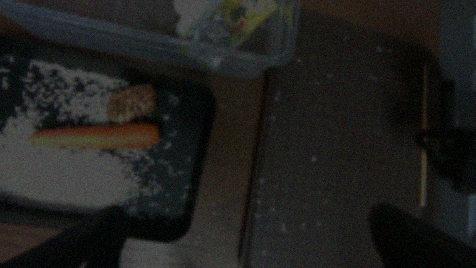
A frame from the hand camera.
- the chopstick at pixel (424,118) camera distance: 42.3 centimeters
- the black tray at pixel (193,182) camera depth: 32.9 centimeters
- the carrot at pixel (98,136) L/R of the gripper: left
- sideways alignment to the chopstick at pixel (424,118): right 28.8 centimeters
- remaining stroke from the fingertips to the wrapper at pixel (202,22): 26.8 centimeters
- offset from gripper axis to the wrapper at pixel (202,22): left 5.8 centimeters; up 4.7 centimeters
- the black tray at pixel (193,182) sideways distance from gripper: left 7.2 centimeters
